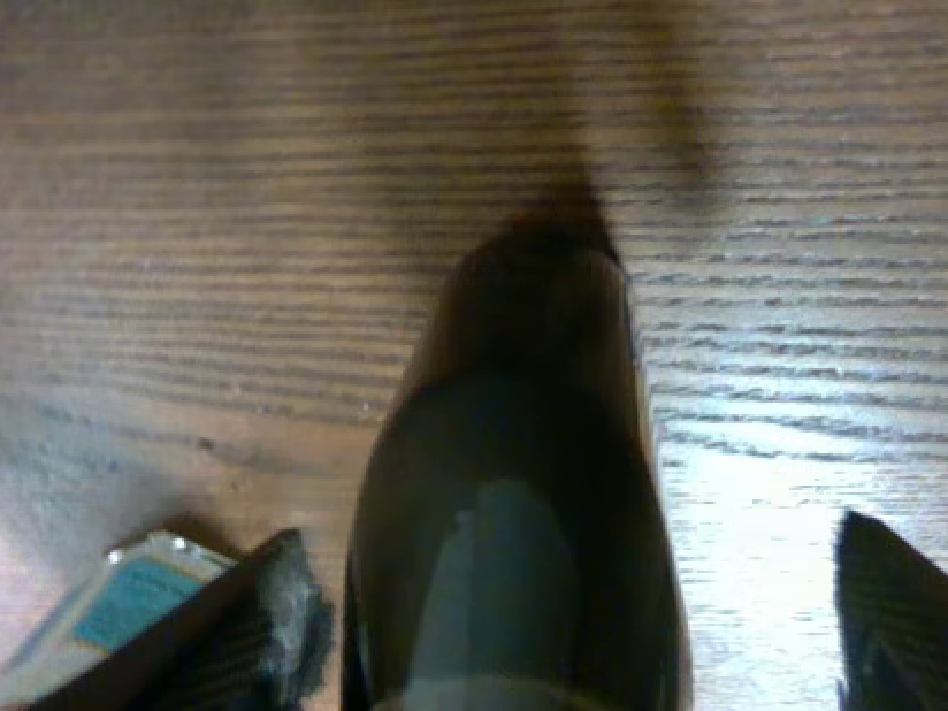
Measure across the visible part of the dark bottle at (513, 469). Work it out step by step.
Actual size: about 2.8 cm
Edge pixels: (369, 469), (652, 469)
Size in the image = 652 - 369 = 283 px
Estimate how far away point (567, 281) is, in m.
0.103
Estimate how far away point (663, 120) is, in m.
0.119
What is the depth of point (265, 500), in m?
0.154
